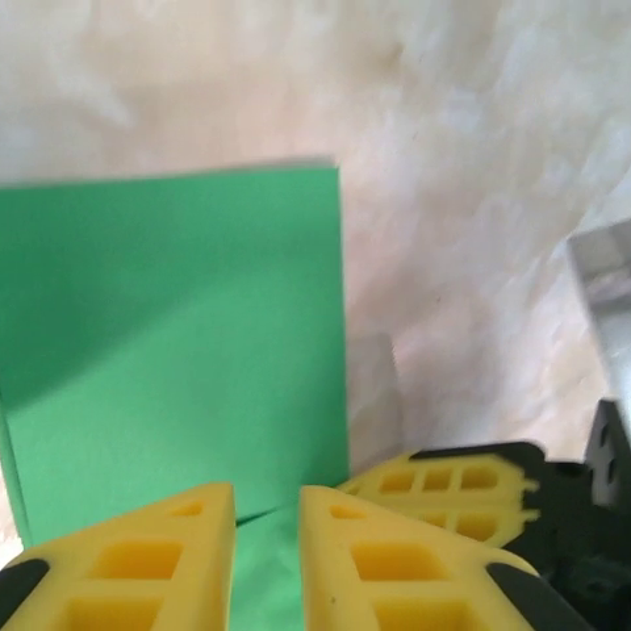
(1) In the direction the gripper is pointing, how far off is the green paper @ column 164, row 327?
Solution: Approximately 4.3 centimeters
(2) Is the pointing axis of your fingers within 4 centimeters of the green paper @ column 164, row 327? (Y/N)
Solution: Y
